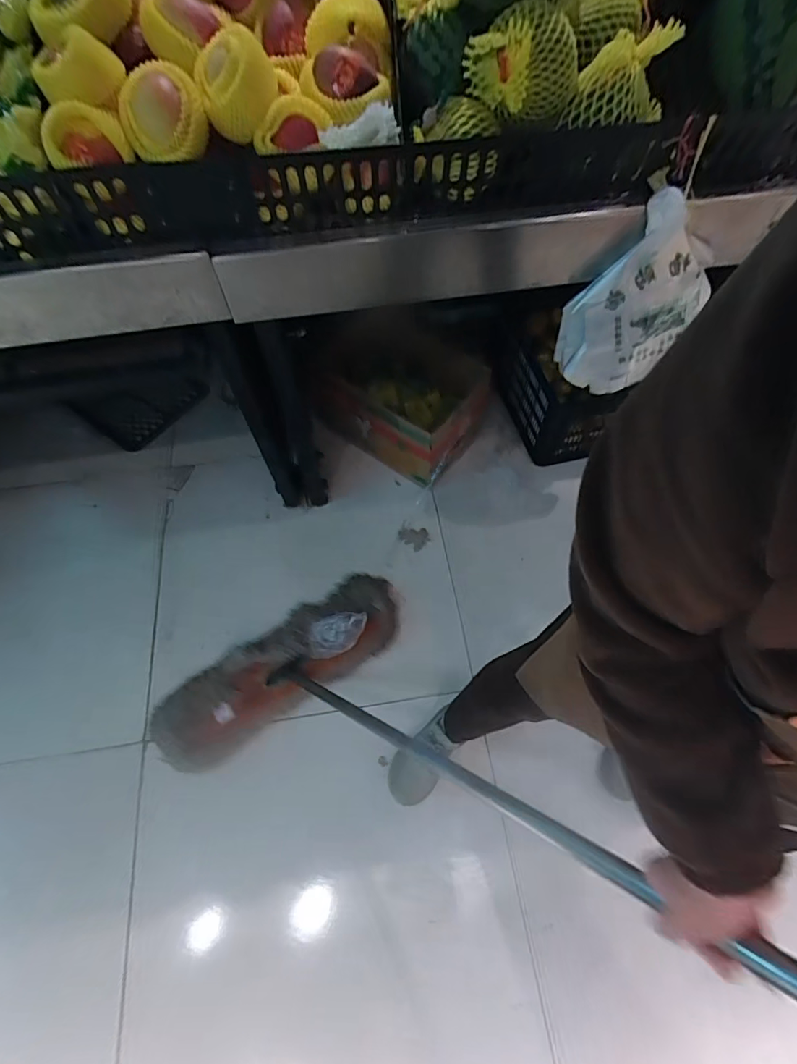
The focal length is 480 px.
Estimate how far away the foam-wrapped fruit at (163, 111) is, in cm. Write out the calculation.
Edge pixels: (162, 61), (162, 163)
True size ≈ 13.2 cm
Size in the image = 163 - 61 = 102 px
Depth = focal length * true size / size in the image = 480 * 13.2 / 102 = 62.1 cm
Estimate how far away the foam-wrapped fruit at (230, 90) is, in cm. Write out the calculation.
Edge pixels: (215, 34), (252, 142)
True size ≈ 15.2 cm
Size in the image = sqrt((252 - 215)^2 + (142 - 34)^2) = 114 px
Depth = focal length * true size / size in the image = 480 * 15.2 / 114 = 64.0 cm
